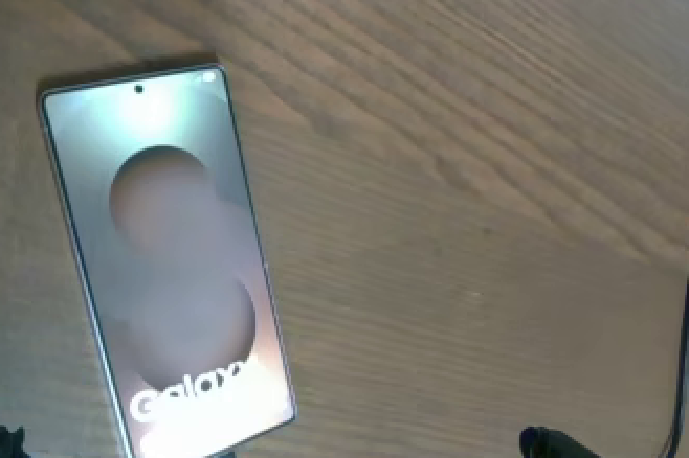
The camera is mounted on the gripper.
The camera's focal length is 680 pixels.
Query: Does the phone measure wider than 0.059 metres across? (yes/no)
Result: Yes
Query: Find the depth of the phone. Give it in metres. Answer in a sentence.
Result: I'd estimate 0.269 metres.
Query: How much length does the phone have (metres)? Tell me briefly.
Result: Probably 0.159 metres.
